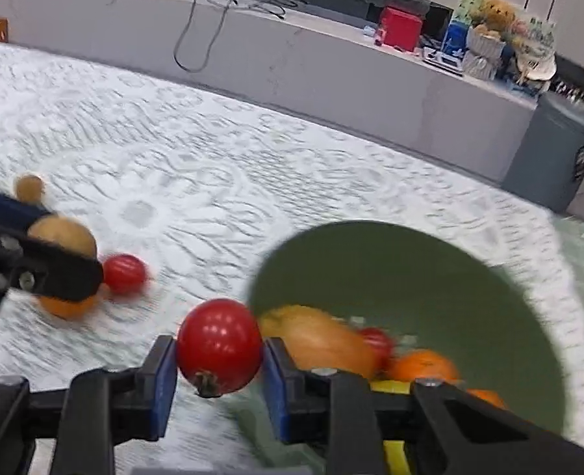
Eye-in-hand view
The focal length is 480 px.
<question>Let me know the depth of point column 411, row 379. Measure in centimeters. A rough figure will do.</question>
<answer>29 cm</answer>
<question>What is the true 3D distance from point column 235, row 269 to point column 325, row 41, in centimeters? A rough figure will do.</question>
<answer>136 cm</answer>
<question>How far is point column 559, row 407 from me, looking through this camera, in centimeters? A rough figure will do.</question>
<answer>24 cm</answer>
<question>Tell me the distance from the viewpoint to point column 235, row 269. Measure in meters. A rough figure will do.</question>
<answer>0.38 m</answer>
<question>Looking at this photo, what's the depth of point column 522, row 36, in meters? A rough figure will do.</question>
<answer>1.55 m</answer>
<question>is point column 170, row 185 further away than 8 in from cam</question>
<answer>yes</answer>
